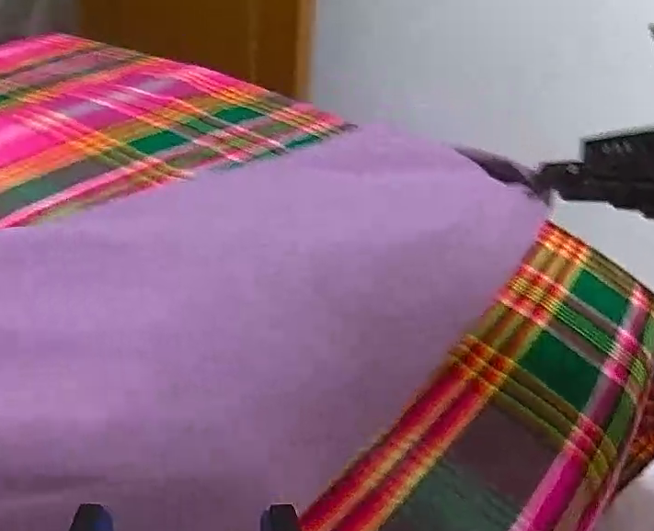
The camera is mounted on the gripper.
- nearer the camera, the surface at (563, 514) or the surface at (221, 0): The surface at (563, 514).
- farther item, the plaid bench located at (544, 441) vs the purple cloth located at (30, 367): The plaid bench.
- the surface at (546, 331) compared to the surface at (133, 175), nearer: The surface at (546, 331).
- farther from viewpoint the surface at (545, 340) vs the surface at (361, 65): The surface at (361, 65).
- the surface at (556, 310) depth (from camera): 10.7 inches.
